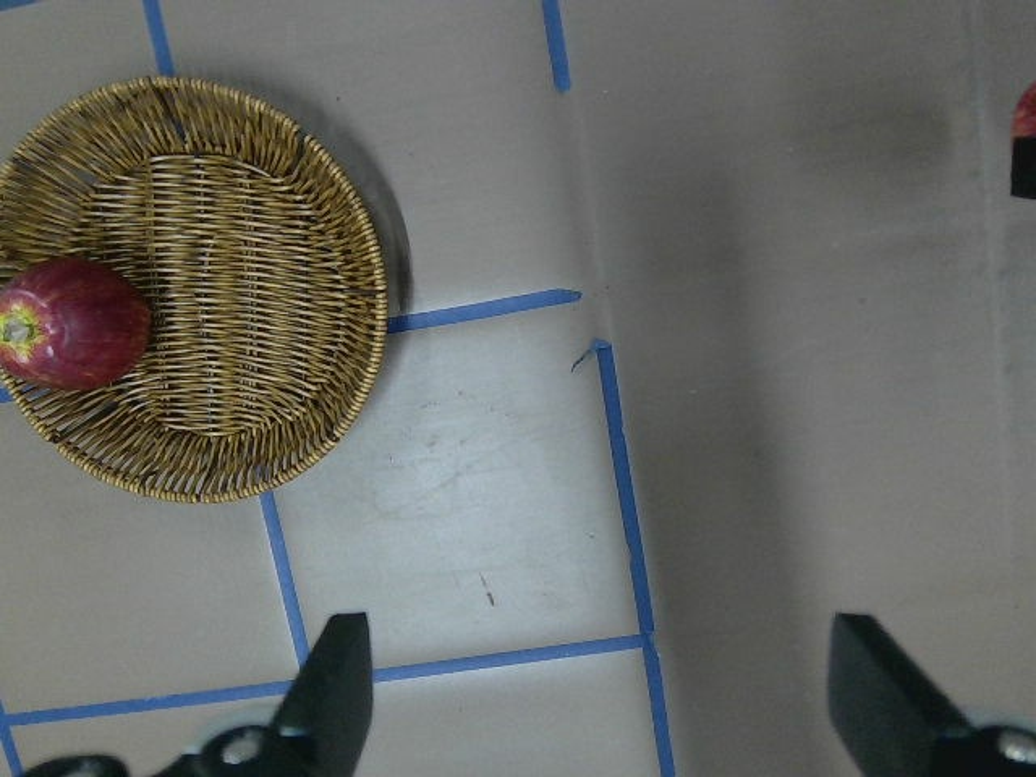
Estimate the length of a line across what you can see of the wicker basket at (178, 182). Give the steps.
Real span: about 24.3 cm
Edge pixels: (193, 80), (193, 501)
Span in pixels = 501 - 80 = 421 px
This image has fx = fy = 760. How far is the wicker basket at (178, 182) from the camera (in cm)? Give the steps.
Distance = focal length * real span / span in pixels = 760 * 24.3 / 421 = 43.9 cm
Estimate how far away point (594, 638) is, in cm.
50.1
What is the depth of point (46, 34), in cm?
45.5
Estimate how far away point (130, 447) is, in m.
0.471
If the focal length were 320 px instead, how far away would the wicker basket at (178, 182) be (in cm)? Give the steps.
Distance = focal length * real span / span in pixels = 320 * 24.3 / 421 = 18.5 cm
